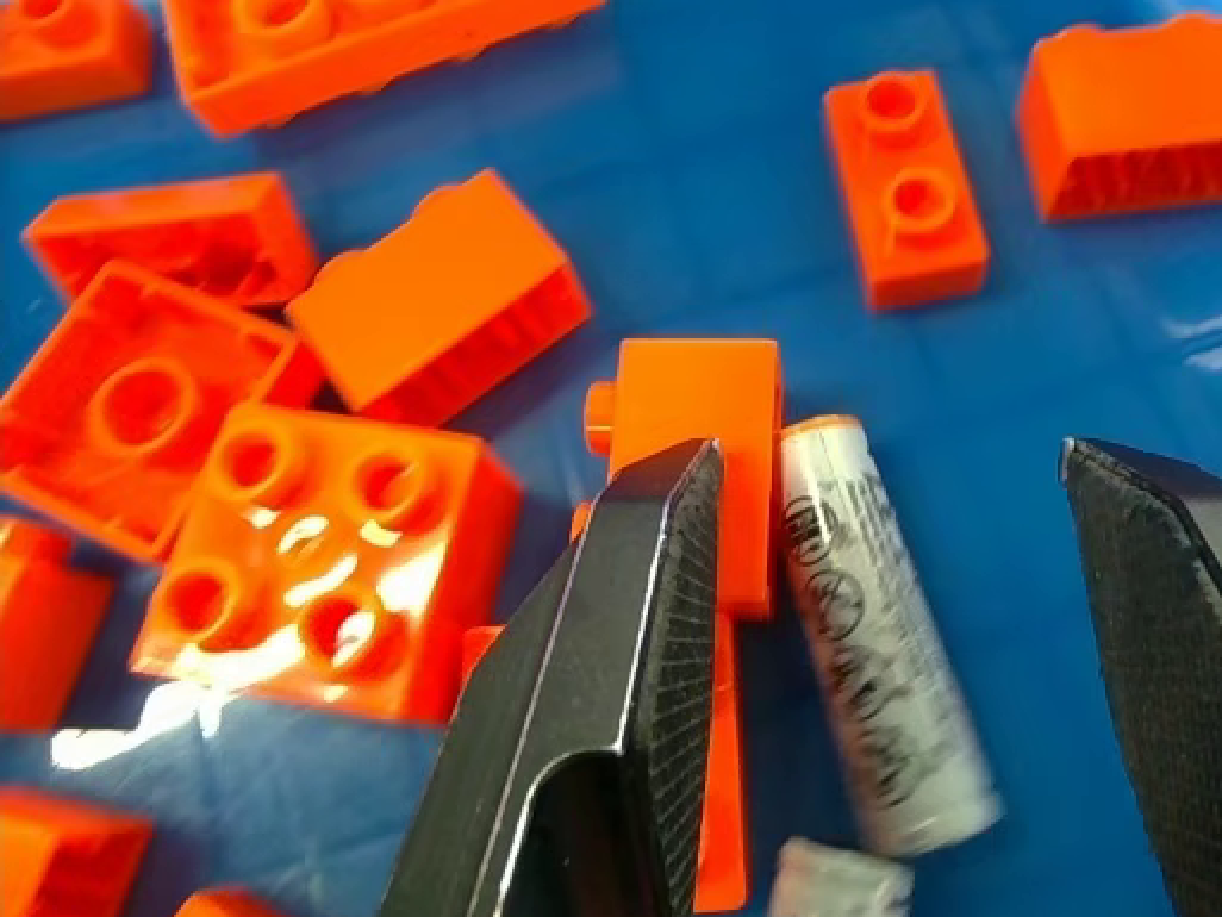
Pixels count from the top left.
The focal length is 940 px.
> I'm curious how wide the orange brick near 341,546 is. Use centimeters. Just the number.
3.7
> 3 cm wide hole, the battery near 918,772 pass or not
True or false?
True
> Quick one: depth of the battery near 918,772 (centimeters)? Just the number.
10.7
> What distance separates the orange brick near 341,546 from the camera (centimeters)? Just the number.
11.0
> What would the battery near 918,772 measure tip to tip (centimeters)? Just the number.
5.2
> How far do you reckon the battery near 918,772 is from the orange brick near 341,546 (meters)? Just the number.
0.072
